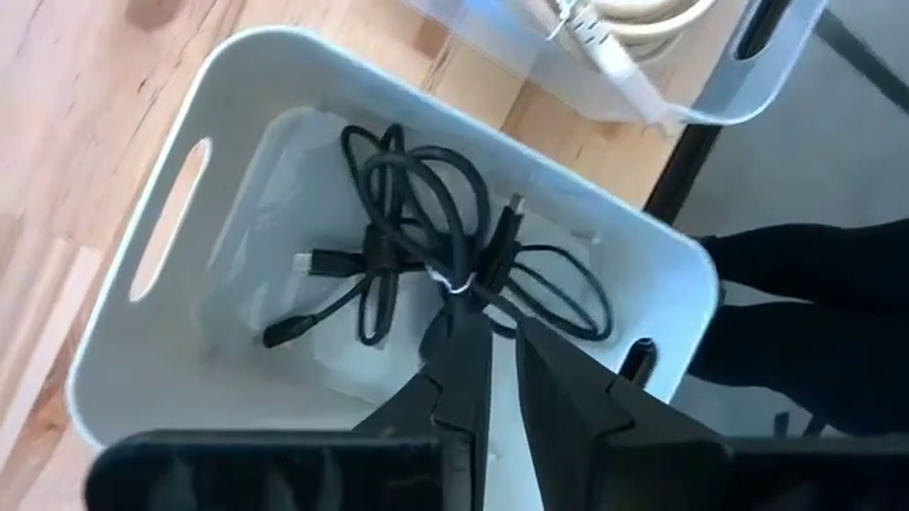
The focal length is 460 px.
Quick one: lateral offset from the jaws to the white handled bin seen at (x=185, y=156)?
[A] 91mm left
[B] 91mm right
A
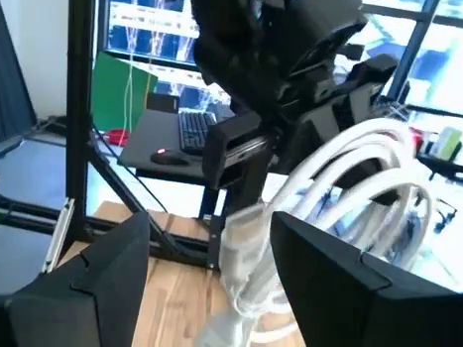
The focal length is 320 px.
Quick one: lateral offset from the jaws to the coil seen at (x=357, y=178)?
[A] 104mm right
[B] 104mm left
A
